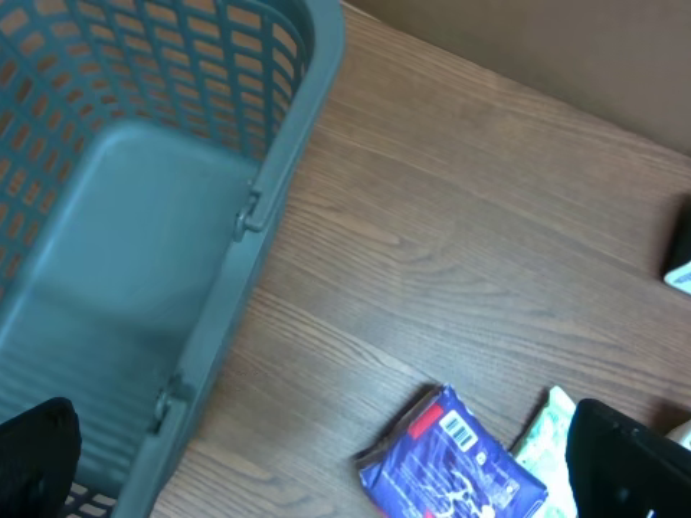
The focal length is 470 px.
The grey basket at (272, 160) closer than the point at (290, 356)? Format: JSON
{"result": true}
